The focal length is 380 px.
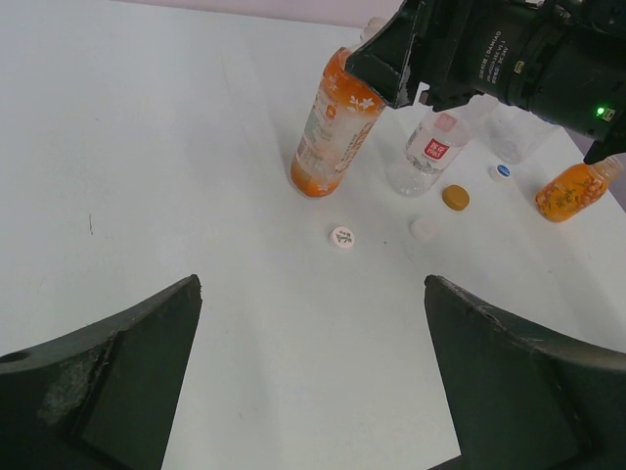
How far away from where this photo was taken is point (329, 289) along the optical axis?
17.07 inches

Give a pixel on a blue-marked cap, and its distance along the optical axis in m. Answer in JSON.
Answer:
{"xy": [500, 171], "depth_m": 0.618}

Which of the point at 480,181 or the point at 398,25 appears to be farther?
the point at 480,181

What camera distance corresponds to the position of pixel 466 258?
0.518 m

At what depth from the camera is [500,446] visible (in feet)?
0.292

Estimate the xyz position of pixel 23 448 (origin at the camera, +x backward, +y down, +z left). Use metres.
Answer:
(-0.063, 0.035, 0.049)

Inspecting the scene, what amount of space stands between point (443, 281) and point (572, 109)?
0.550ft

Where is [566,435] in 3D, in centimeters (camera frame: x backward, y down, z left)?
(-6.6, 3.4, -4.4)

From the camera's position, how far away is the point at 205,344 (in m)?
0.365

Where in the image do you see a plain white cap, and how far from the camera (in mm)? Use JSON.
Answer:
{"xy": [424, 228], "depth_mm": 513}

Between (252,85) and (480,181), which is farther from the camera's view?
(480,181)

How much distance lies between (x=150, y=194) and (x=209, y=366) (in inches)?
7.93

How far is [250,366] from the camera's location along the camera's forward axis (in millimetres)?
367

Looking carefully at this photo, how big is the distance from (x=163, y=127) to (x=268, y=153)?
13.4cm

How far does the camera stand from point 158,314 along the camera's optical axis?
0.110m

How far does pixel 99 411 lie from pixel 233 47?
2.025 feet

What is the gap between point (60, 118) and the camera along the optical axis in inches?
17.25

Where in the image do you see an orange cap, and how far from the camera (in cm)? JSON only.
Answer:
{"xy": [455, 198], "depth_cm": 55.7}

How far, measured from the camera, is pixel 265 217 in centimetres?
45.4

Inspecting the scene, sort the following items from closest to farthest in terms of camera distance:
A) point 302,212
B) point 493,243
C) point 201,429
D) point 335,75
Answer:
point 201,429, point 335,75, point 302,212, point 493,243
